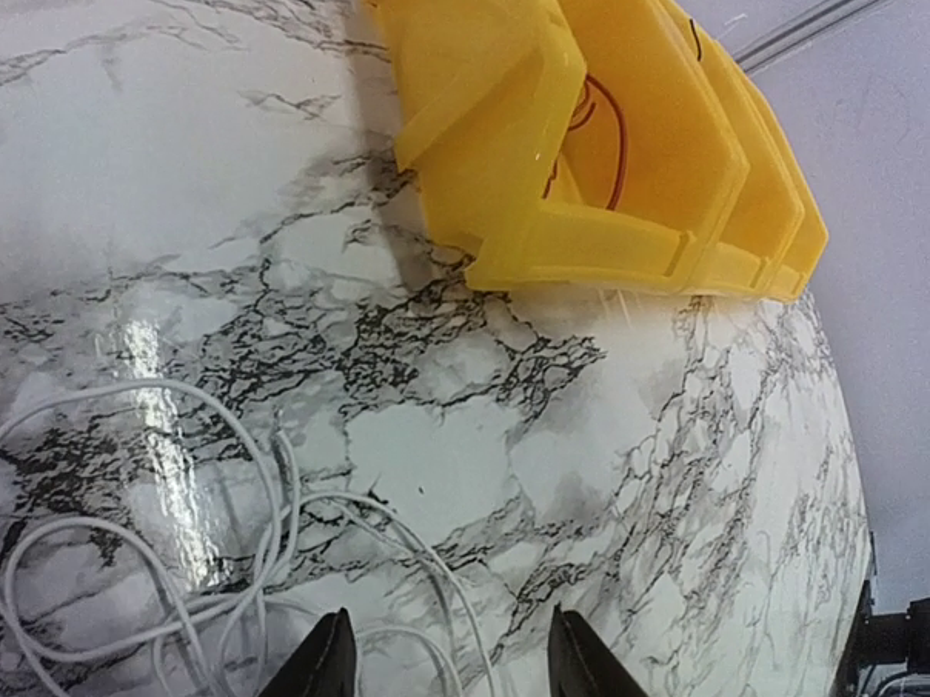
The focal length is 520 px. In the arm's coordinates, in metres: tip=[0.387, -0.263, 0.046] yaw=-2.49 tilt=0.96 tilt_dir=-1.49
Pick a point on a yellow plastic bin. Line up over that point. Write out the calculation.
Yellow plastic bin: pixel (496, 65)
Spot straight below the gripper: (359, 614)
Error right in the picture ≈ 0.002 m
Error up in the picture ≈ 0.134 m
Picture right, in the arm's axes = (cos(yaw), sin(yaw)) = (cos(-2.49), sin(-2.49)) = (-0.795, -0.606)
Picture up, in the arm's axes = (-sin(yaw), cos(yaw)) = (0.606, -0.795)
Move = error right × picture right + error up × picture up = 0.002 × (-0.795, -0.606) + 0.134 × (0.606, -0.795) = (0.080, -0.108) m
New position = tip + move = (0.387, -0.263) + (0.080, -0.108) = (0.467, -0.371) m
Distance to move = √(0.080² + (-0.108)²) = 0.134 m
Lined up before the move (within 0.02 m)? 0.134 ≥ 0.02, so no
